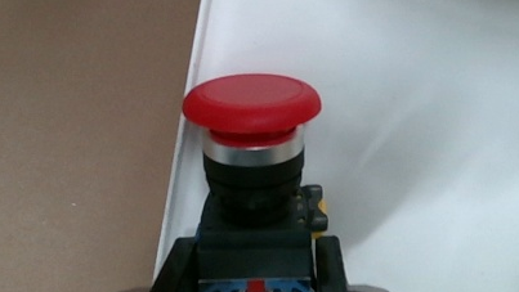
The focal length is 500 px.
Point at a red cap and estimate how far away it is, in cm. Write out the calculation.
Location: (247, 108)
Edges: (185, 115), (319, 103)
Size in pixels = sqrt((319 - 185)^2 + (115 - 103)^2) = 135 px
Real size ≈ 3.8 cm
Depth = focal length * real size / size in pixels = 500 * 3.8 / 135 = 14.1 cm
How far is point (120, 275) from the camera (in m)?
0.34
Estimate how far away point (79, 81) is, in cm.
30.7
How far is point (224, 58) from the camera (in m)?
0.15
